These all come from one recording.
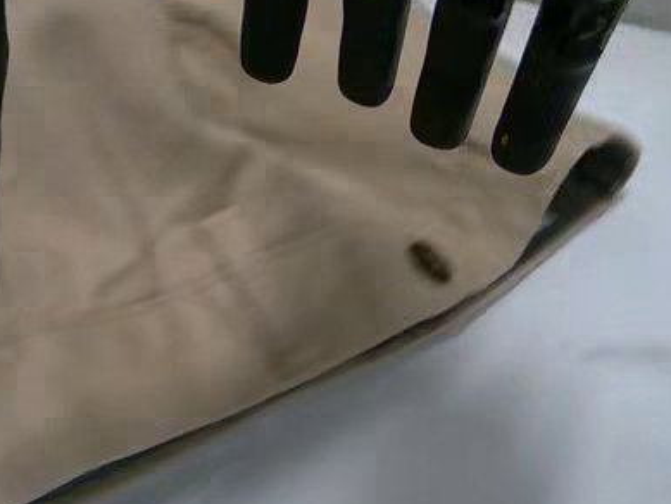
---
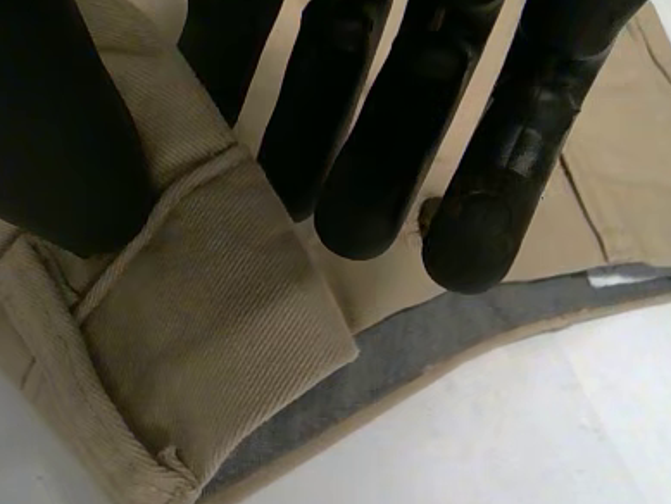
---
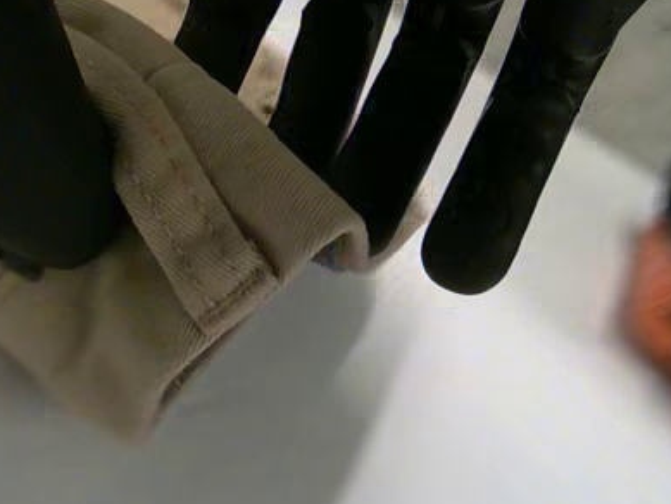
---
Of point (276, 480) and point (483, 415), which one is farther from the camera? point (483, 415)
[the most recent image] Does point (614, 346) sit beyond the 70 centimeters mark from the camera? no
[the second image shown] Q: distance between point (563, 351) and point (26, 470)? Just about 17.3 centimeters.
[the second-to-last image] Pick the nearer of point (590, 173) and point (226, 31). Point (226, 31), it seems.
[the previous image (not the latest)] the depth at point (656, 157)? About 31.8 centimeters.
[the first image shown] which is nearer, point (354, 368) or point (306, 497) Point (306, 497), it seems.
